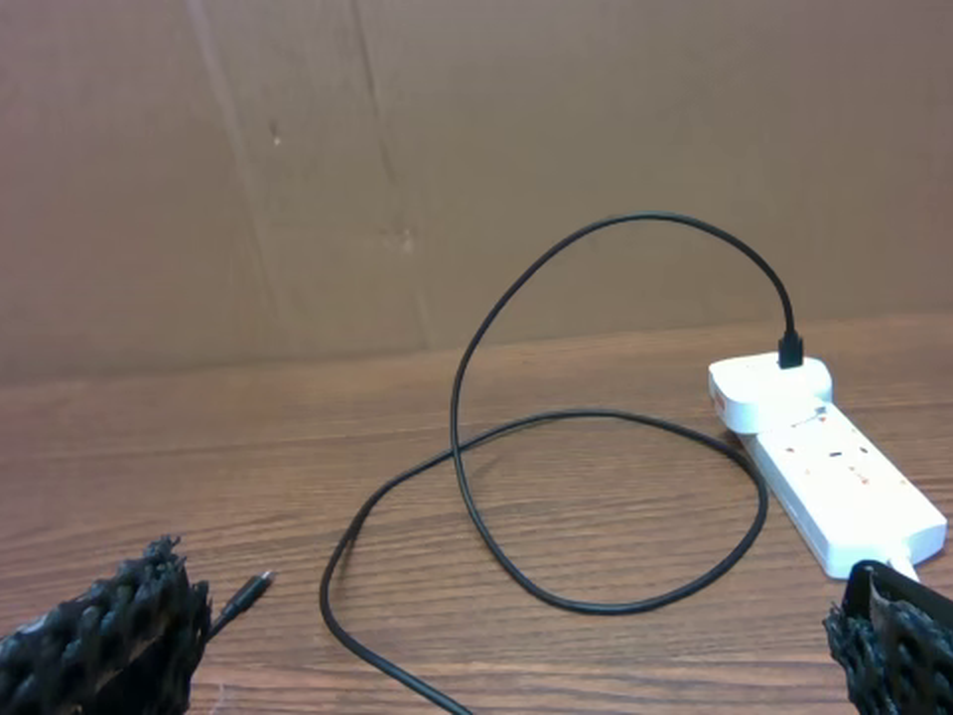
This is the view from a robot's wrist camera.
What left-right shift would put the TCP in line with the black plug at (x=793, y=358)? Report lengths in mm.
165 mm to the right, approximately.

Forward gap along the tool axis between gripper tips and the black plug at (x=793, y=358)? Report lengths in mm.
Approximately 302 mm.

